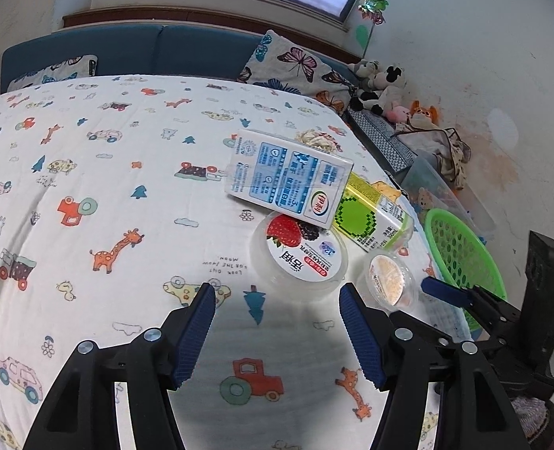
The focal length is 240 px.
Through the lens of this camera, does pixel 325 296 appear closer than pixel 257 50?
Yes

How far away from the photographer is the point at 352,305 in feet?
0.328

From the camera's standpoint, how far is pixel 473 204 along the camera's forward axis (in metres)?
0.828

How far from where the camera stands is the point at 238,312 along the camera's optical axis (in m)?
0.175

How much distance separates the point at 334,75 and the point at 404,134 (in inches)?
19.19

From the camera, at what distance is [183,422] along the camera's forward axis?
109 millimetres

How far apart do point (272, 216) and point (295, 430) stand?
0.599 feet

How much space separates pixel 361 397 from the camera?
15.5 centimetres

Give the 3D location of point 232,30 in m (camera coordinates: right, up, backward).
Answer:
(-0.218, 0.966, -0.914)

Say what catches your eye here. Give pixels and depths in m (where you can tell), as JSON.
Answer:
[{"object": "orange-labelled cup", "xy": [388, 279], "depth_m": 0.220}, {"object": "yellow-green bottle", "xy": [371, 216], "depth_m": 0.236}, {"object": "green mesh basket", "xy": [463, 261]}, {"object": "tablecloth", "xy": [77, 177], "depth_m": 0.192}, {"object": "strawberry yogurt cup", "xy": [299, 254], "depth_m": 0.207}, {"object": "clear storage box", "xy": [430, 182]}]

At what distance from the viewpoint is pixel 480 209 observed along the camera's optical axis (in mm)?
795

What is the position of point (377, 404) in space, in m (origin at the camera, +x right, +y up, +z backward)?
(0.086, -0.153, -0.153)

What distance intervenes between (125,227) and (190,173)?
0.315 feet

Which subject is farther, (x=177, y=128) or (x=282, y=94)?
(x=282, y=94)

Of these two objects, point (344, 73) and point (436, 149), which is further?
point (344, 73)

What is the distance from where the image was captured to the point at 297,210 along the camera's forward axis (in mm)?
217

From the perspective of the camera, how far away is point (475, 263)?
0.422 metres

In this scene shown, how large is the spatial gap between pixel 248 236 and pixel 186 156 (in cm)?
12.9
